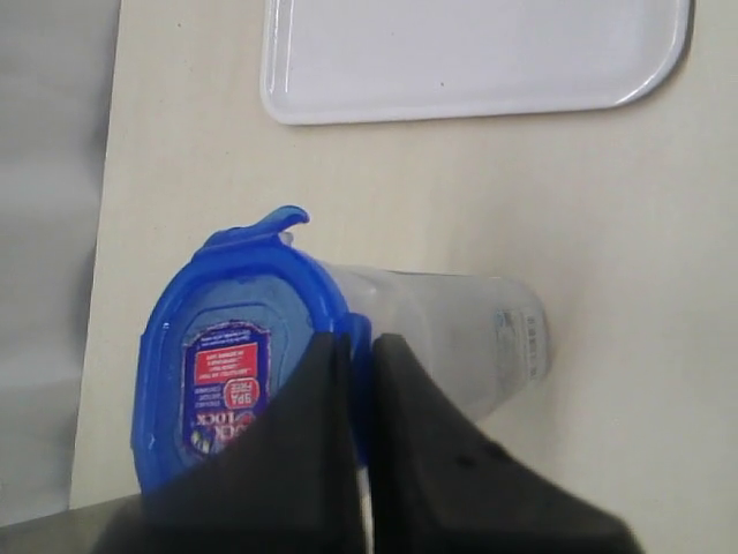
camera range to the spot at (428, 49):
32.5 centimetres.
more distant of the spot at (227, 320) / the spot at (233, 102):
The spot at (233, 102).
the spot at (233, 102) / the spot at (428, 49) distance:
16.8 centimetres.
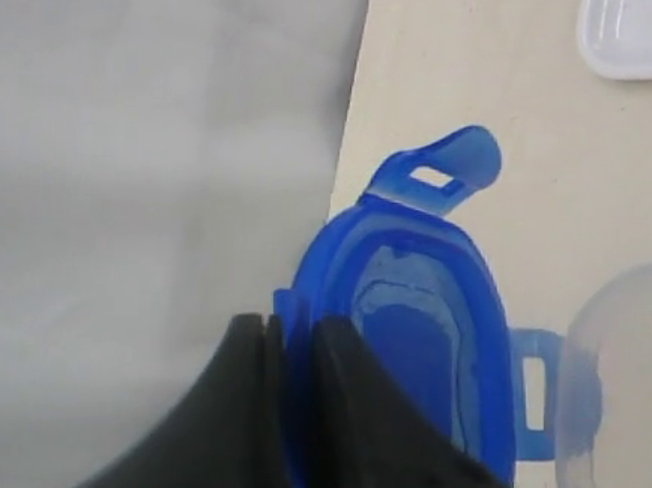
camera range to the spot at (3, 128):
44.7 centimetres.
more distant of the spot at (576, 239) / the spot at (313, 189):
The spot at (313, 189).
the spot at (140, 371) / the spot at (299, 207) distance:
16.7 centimetres.
